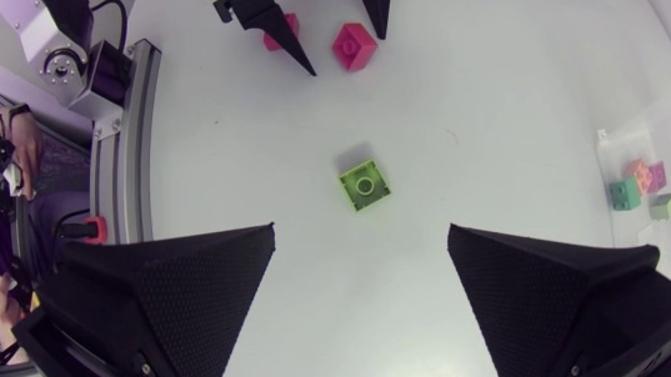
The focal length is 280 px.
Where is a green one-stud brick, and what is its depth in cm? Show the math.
Location: (364, 181)
Opposite edges: (346, 194), (382, 175)
Apparent size = √((382 - 346)² + (194 - 175)²) = 41 px
True size ≈ 3.1 cm
Distance from the camera = focal length · true size / apparent size = 280 · 3.1 / 41 = 21.2 cm
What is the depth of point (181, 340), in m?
0.041
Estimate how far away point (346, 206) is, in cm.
23.4
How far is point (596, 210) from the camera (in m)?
0.220
